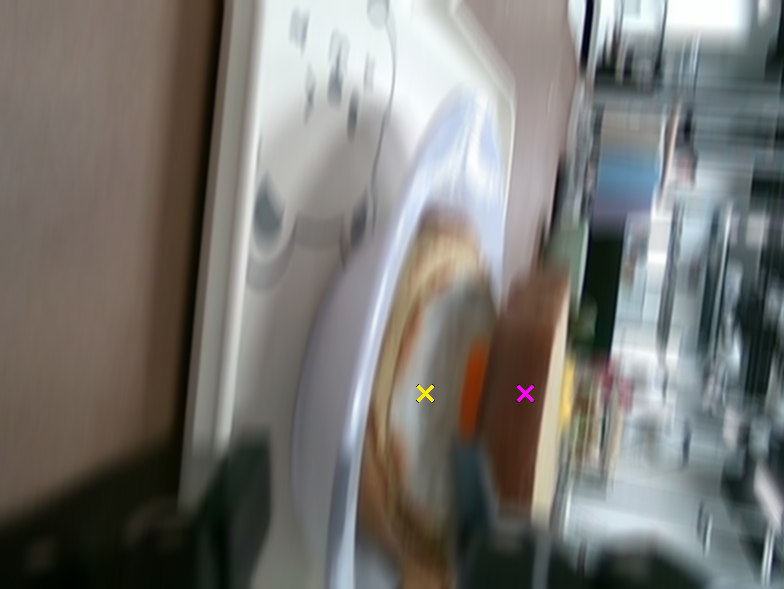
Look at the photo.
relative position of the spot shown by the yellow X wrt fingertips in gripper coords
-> 2 cm right; 1 cm up; 5 cm forward.
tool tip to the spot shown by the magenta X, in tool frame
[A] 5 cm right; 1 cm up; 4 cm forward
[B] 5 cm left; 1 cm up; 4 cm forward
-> [A]
